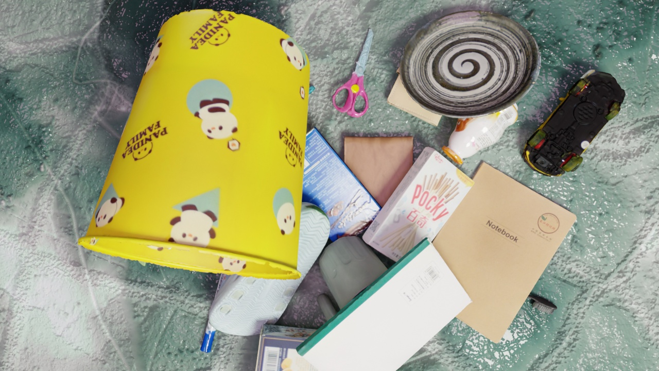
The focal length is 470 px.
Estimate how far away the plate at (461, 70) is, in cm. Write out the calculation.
Opposite edges: (399, 64), (540, 64)
Physical span across the view ≈ 18.8 cm
Apparent span = 540 - 399 = 141 px
Distance = focal length * physical span / apparent span = 470 * 18.8 / 141 = 62.7 cm
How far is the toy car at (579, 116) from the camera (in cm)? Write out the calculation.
Opposite edges: (613, 77), (538, 172)
Physical span across the view ≈ 16.5 cm
Apparent span = sqrt((613 - 538)^2 + (172 - 77)^2) = 121 px
Distance = focal length * physical span / apparent span = 470 * 16.5 / 121 = 64.1 cm
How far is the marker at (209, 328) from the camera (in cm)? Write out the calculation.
Opposite edges: (224, 274), (204, 352)
Physical span across the view ≈ 12.3 cm
Apparent span = sqrt((224 - 204)^2 + (352 - 274)^2) = 81 px
Distance = focal length * physical span / apparent span = 470 * 12.3 / 81 = 71.4 cm
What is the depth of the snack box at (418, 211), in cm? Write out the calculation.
Opposite edges: (451, 162), (385, 255)
Physical span across the view ≈ 15.9 cm
Apparent span = sqrt((451 - 385)^2 + (255 - 162)^2) = 114 px
Distance = focal length * physical span / apparent span = 470 * 15.9 / 114 = 65.6 cm
